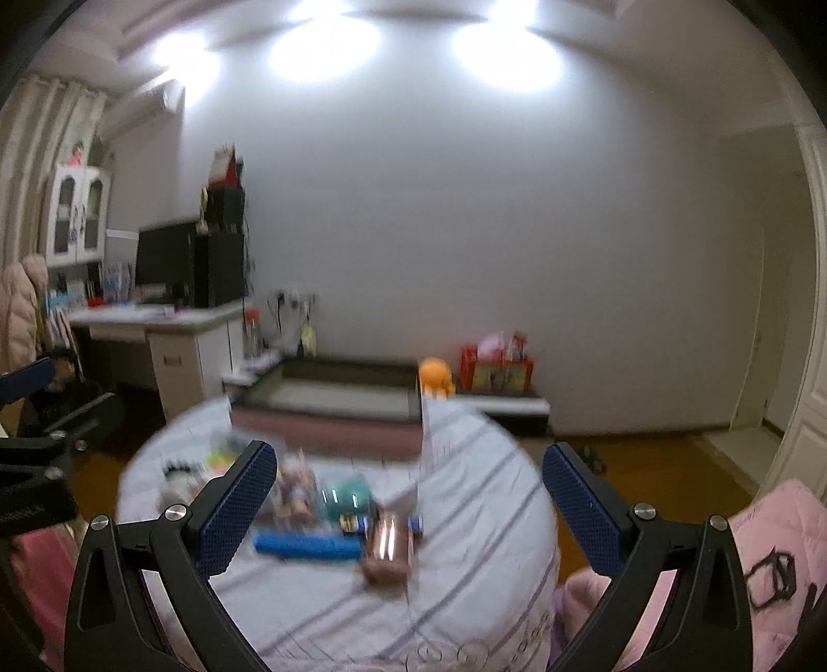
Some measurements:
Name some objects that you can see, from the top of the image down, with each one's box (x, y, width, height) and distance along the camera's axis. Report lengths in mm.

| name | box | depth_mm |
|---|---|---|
| black computer monitor | [135, 219, 64, 84] | 1321 |
| black computer tower | [189, 231, 57, 77] | 1218 |
| white desk | [69, 301, 174, 119] | 1070 |
| red gift box | [460, 345, 74, 49] | 1426 |
| orange plush toy | [419, 358, 36, 41] | 1345 |
| pink storage box | [231, 358, 192, 101] | 544 |
| doll | [276, 453, 41, 72] | 304 |
| teal round container | [320, 479, 52, 46] | 307 |
| blue cylinder | [254, 532, 108, 29] | 238 |

